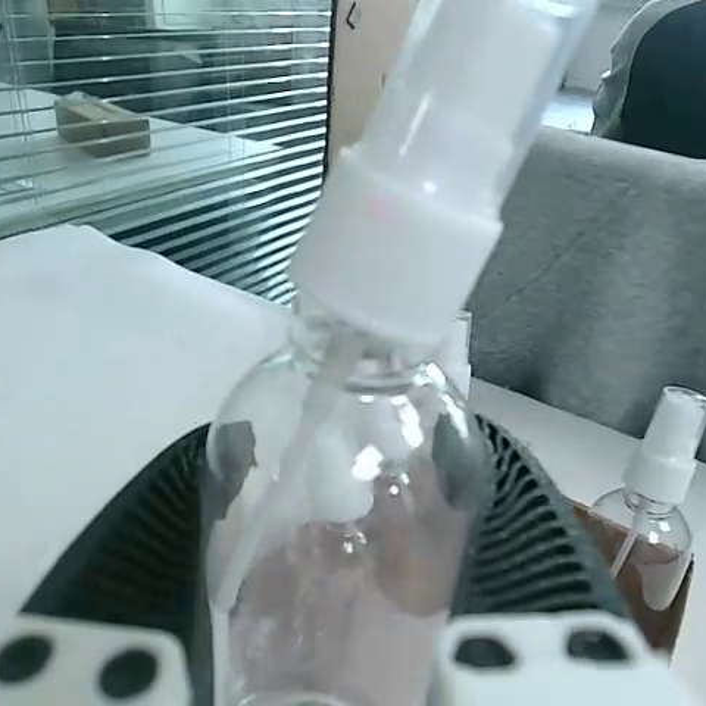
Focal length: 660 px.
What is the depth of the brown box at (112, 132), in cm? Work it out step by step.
True span ≈ 14.2 cm
Opposite edges: (56, 110), (149, 148)
Apparent span = √((149 − 56)² + (148 − 110)²) = 100 px
Depth = focal length × true span ÷ apparent span = 660 × 14.2 ÷ 100 = 93.7 cm
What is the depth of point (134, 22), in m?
0.905
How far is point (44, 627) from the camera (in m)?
0.076
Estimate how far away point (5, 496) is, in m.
0.398
